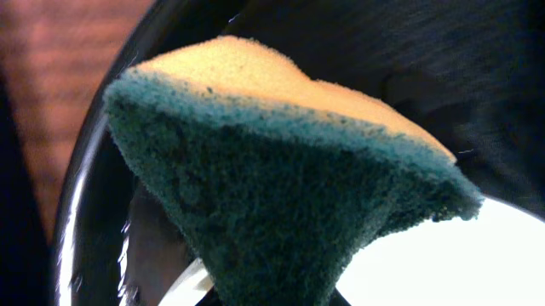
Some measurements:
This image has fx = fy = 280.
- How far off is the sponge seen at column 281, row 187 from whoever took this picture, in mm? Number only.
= 55
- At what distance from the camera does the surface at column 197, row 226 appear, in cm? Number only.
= 6
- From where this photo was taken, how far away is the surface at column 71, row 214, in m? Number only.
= 0.11
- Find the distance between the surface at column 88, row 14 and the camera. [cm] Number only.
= 11
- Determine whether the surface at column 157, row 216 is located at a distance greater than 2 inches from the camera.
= yes
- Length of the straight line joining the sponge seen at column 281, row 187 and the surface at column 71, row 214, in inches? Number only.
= 4
